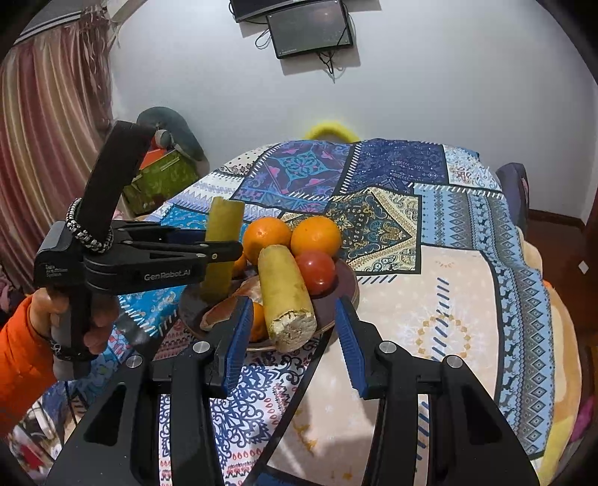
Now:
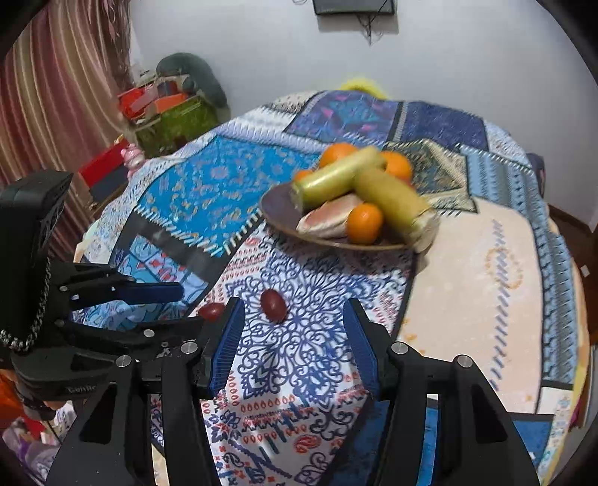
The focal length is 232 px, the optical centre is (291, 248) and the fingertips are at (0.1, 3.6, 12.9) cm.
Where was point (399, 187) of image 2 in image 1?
[283, 279]
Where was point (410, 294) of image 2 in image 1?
[308, 385]
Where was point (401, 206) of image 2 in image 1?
[271, 307]
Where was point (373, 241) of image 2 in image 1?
[254, 340]
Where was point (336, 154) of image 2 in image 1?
[257, 231]
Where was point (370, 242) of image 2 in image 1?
[252, 340]
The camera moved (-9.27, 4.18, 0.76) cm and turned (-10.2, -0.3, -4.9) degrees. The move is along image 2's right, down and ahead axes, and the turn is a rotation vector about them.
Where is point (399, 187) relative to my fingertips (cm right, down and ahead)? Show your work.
In image 1: (283, 279)
Lens distortion: too large to triangulate
Depth: about 16.9 cm
Right of the camera: about 8.8 cm
Down from the camera: about -4.9 cm
Offset = (right, down, depth) - fingertips = (8.8, -4.9, 16.9) - (0.1, 3.6, 12.9) = (8.7, -8.5, 4.0) cm
Between the fingers? no
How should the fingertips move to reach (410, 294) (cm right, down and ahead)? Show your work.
In image 1: (308, 385)
Lens distortion: too large to triangulate
Depth: about 17.1 cm
Right of the camera: about 9.9 cm
Down from the camera: about 3.8 cm
Offset = (right, down, depth) - fingertips = (9.9, 3.8, 17.1) - (0.1, 3.6, 12.9) = (9.8, 0.2, 4.2) cm
Between the fingers? no
